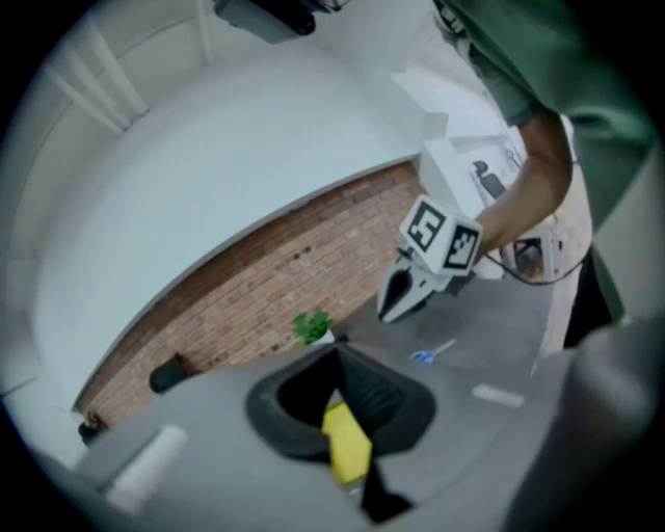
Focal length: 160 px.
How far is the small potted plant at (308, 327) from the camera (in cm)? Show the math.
Actual size ≈ 16.0 cm
Edge pixels: (293, 330), (331, 323)
Size in pixels = √((331 - 293)² + (330 - 323)²) = 39 px
Distance = focal length × actual size / size in pixels = 160 × 16.0 / 39 = 65.6 cm
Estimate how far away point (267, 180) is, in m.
0.640
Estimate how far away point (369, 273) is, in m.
0.929
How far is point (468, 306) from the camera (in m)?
0.437
